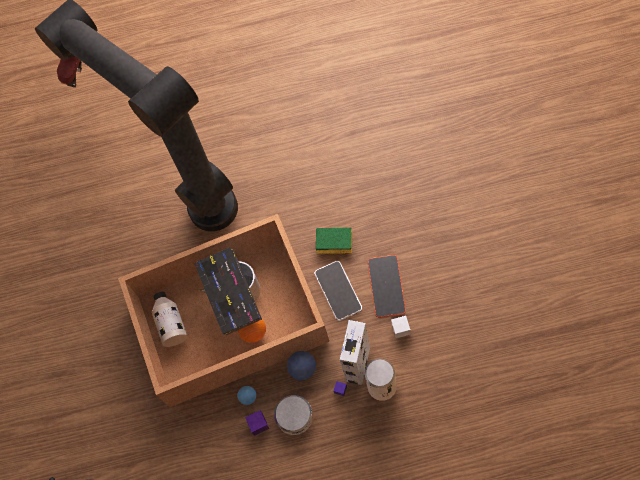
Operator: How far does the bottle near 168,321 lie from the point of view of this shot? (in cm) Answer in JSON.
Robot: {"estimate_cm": 216}
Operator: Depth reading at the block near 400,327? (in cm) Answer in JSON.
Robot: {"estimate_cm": 212}
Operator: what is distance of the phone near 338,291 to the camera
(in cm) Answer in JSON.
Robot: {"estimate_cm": 220}
